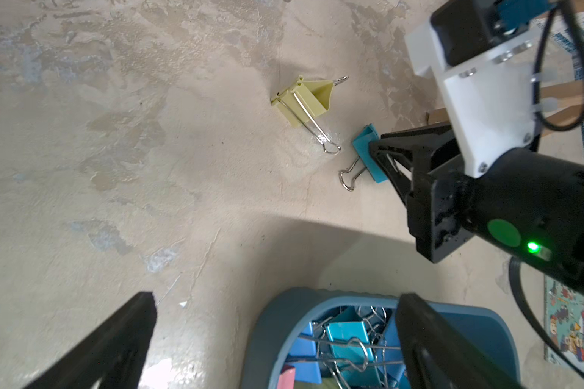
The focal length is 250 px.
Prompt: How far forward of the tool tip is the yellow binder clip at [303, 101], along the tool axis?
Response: About 14.4 cm

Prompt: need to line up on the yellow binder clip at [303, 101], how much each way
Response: 2.0 cm right, 3.5 cm up

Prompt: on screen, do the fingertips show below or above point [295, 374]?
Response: Above

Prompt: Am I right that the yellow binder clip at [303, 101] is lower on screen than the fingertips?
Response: No

